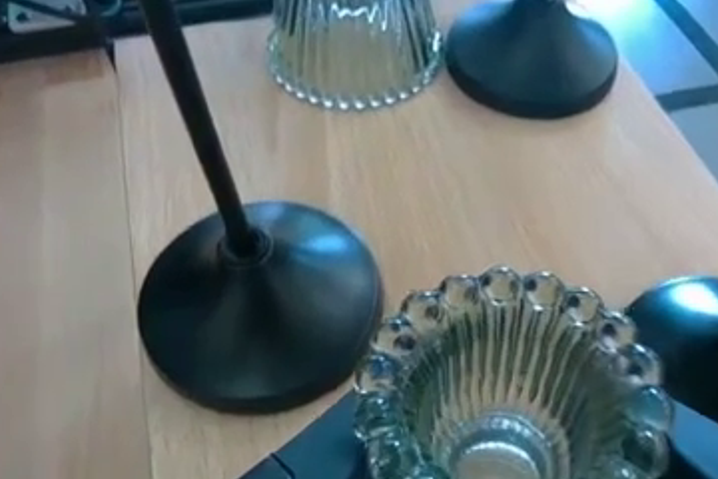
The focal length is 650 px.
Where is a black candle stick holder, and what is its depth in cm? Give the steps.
Position in the image: (531, 52)
Endpoints: (496, 2), (591, 107)
Size in the image = √((591 - 496)² + (107 - 2)²) = 142 px
Physical size ≈ 5.5 cm
Depth = focal length × physical size / size in the image = 650 × 5.5 / 142 = 25.2 cm
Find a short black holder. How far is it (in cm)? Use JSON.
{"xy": [260, 298], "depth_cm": 16.9}
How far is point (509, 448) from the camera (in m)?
0.093
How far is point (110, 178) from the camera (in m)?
0.406
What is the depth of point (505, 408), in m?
0.092
